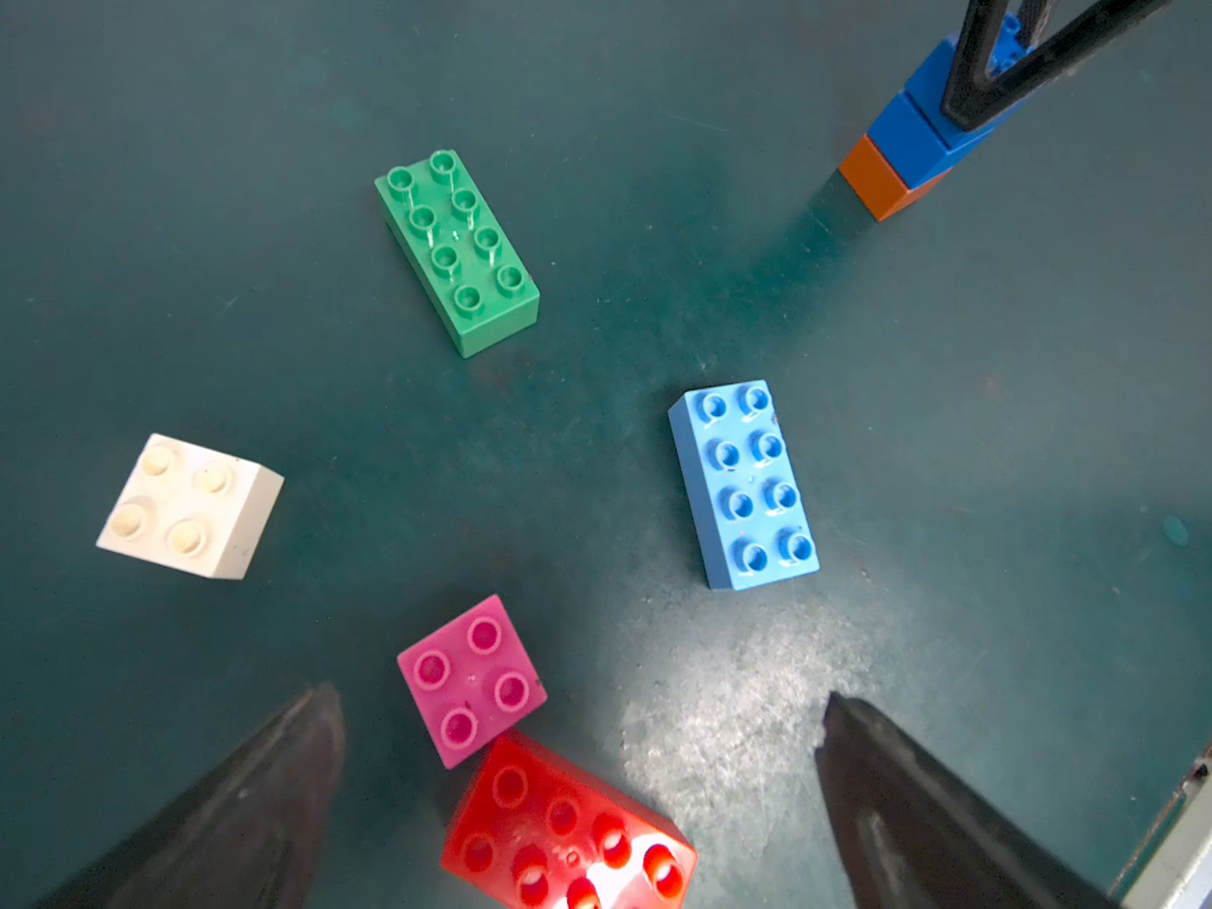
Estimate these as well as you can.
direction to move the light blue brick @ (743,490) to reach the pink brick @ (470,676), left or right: left
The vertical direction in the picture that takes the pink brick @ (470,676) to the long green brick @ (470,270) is up.
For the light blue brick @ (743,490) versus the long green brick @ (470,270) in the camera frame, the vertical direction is down.
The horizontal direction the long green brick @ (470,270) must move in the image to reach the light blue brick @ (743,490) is right.
